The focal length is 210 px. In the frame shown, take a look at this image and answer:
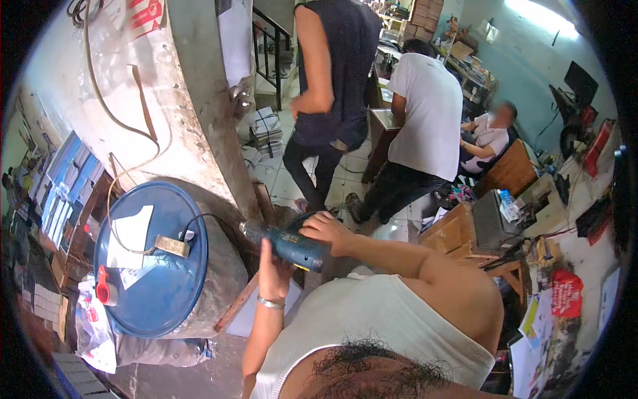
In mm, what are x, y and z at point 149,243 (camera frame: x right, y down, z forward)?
(-547, 144, 514)

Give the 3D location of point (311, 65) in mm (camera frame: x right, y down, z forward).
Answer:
(-5, -358, 465)

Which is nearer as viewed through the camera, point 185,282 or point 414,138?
point 185,282

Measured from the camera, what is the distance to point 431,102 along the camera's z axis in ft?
2.26

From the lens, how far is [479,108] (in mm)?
1533

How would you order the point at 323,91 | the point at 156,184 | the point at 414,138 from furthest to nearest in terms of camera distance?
the point at 414,138, the point at 156,184, the point at 323,91

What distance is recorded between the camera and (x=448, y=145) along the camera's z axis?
2.408 ft

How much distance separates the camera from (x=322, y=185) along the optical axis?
1192 mm

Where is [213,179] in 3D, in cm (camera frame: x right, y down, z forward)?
(-33.7, -6.8, 63.4)

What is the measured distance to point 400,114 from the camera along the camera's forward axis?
0.93 metres

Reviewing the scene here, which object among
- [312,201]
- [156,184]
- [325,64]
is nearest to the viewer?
[325,64]

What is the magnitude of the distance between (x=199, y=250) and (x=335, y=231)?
1.335 ft

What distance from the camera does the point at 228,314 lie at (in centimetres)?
71.1

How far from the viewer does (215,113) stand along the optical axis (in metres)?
0.46

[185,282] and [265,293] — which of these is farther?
[185,282]

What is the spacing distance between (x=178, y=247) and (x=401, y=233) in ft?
4.75

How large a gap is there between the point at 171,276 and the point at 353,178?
1.48m

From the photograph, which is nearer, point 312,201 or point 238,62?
point 238,62

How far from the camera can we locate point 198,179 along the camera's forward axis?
652 mm

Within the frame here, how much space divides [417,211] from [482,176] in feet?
2.10

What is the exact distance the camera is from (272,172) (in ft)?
5.53

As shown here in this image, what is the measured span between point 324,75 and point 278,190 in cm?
121.3

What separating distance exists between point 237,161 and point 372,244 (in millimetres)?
511
